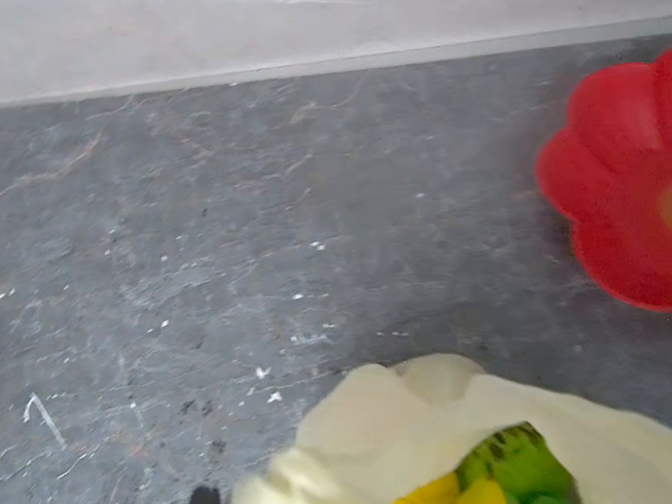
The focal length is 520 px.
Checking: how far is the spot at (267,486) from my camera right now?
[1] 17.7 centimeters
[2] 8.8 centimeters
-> 2
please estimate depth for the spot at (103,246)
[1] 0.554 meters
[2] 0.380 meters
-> 1
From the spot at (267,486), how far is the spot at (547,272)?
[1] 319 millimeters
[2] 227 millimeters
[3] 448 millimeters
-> 3
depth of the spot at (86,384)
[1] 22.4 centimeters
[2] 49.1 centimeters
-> 2
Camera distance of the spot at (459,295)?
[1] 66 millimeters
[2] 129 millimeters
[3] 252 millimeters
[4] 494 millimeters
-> 4
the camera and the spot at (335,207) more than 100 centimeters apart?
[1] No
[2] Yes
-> 1
